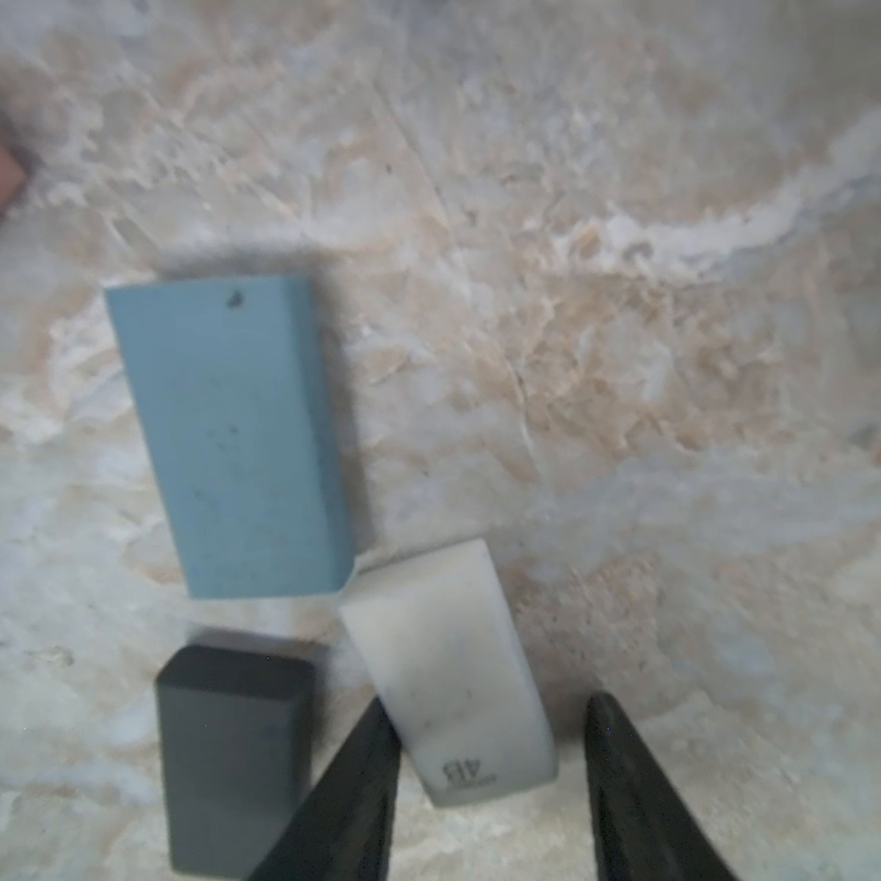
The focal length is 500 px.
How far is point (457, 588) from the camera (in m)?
0.079
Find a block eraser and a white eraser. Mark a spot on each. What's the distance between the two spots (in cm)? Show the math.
Block eraser: pixel (217, 343), depth ~ 6.5 cm
White eraser: pixel (428, 622), depth ~ 8.0 cm
Difference in the image plane ~ 4.7 cm
Depth difference = 8.0 - 6.5 = 1.5 cm
Total distance = sqrt(difference in the image plane**2 + depth difference**2) = sqrt(4.7**2 + 1.5**2) = 4.9 cm
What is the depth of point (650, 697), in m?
0.094
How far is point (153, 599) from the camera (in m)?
0.089
